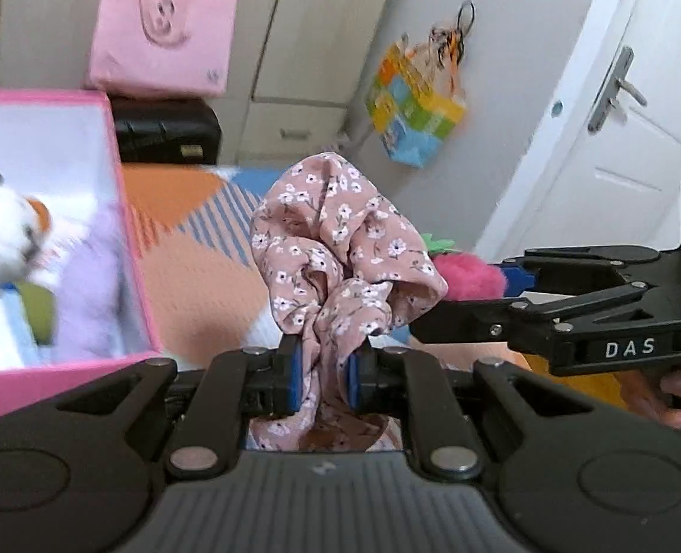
The distance from the camera to the surface at [458, 144] comes out to 0.992 meters.
The camera is separated from the surface at [143, 307] by 0.186 meters.
Measured from the camera, the surface at [13, 320] is 0.212 meters away.
The surface at [143, 307] lies at a distance from the surface at [211, 48] of about 0.866 meters.
The surface at [211, 48] sits 0.855 meters from the camera.
The estimated depth of the surface at [346, 381] from the camera is 0.114 meters.
Out of the surface at [430, 536] and the surface at [488, 97], the one further from the camera is the surface at [488, 97].
The distance from the surface at [488, 97] to the surface at [458, 144] is 0.138 meters.
